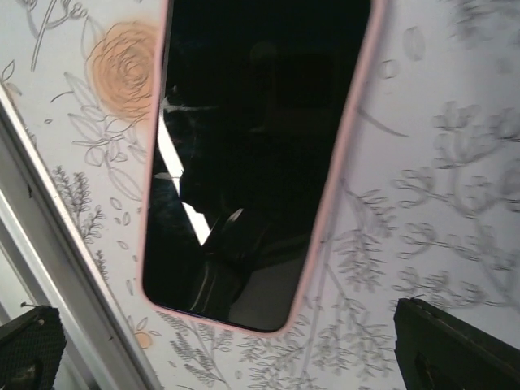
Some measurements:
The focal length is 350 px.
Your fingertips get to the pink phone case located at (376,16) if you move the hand 50 mm to the right, 77 mm up and 68 mm forward.
